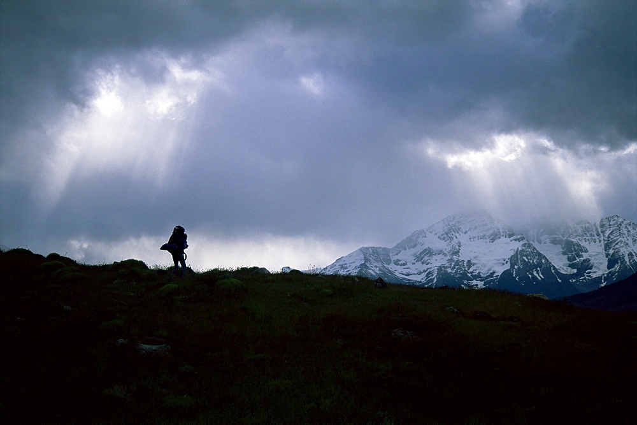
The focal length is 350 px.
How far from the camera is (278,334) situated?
14141 mm

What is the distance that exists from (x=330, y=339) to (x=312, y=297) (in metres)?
6.65

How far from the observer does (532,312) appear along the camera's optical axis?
58.6 ft

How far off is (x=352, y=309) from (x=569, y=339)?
8838mm

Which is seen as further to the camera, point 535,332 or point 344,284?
point 344,284

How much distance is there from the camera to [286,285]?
23.8 m

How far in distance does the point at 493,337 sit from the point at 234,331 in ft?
32.2

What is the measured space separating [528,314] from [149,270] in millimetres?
23465

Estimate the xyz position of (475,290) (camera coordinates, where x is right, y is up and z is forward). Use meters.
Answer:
(11.27, -5.58, 25.33)

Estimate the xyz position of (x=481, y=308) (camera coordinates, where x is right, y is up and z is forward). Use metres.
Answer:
(8.87, -5.21, 19.23)

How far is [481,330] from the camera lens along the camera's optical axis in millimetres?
13734

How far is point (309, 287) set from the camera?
23.3 meters

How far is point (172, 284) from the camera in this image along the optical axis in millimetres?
19484

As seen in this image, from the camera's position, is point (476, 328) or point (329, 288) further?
point (329, 288)

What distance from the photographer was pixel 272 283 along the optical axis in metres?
24.1

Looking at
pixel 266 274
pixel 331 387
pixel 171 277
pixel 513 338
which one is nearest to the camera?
pixel 331 387

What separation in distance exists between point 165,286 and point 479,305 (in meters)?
17.4

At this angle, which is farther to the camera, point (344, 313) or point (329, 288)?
point (329, 288)

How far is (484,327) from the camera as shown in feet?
46.5

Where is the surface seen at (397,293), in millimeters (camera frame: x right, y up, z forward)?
(5226, -5331, 23250)

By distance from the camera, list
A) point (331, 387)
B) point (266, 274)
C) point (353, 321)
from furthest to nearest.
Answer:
point (266, 274), point (353, 321), point (331, 387)

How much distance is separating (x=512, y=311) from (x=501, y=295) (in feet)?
15.5

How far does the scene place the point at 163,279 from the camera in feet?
72.3
